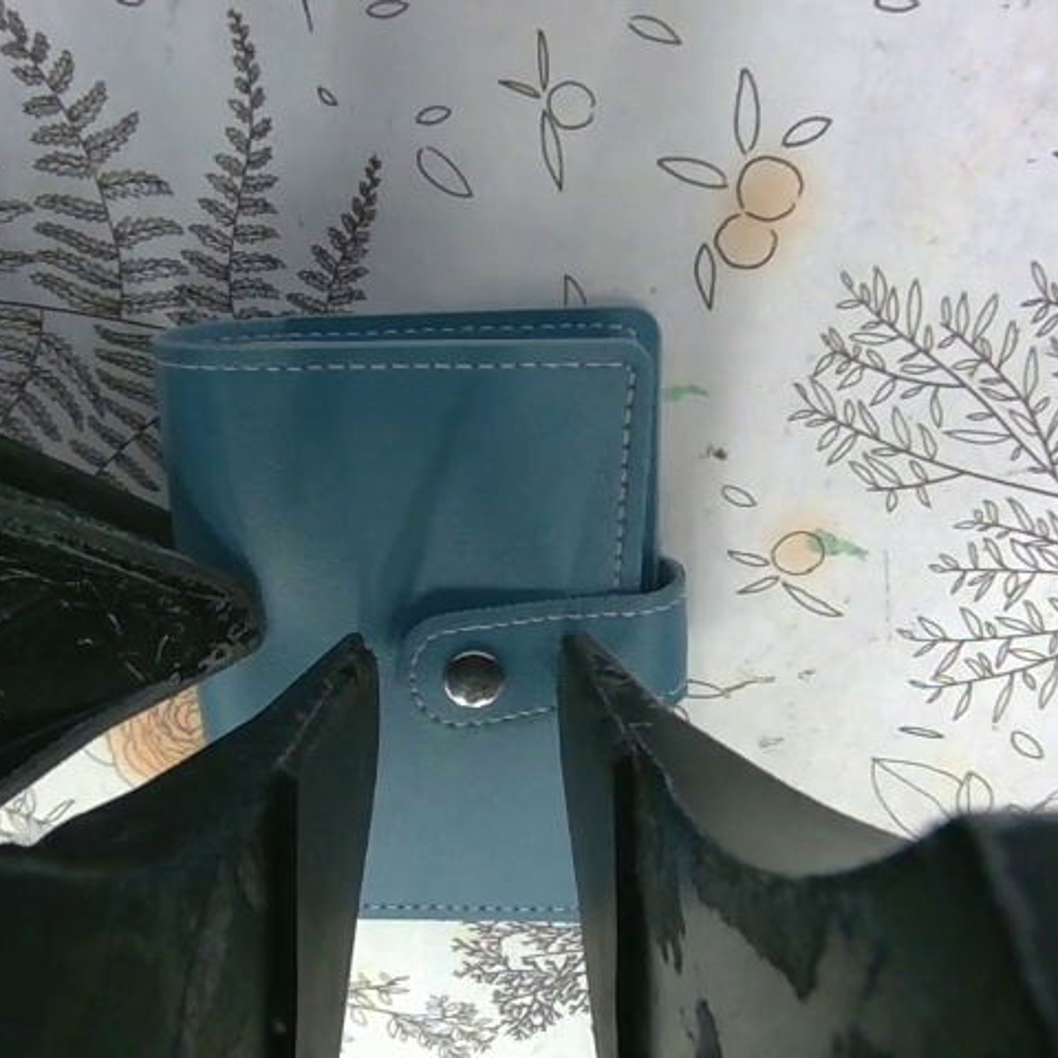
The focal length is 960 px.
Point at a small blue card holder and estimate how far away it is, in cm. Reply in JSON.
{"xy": [413, 452], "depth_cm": 14.0}
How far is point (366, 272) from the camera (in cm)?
14.8
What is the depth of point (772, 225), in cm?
14.2
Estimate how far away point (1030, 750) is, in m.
0.170
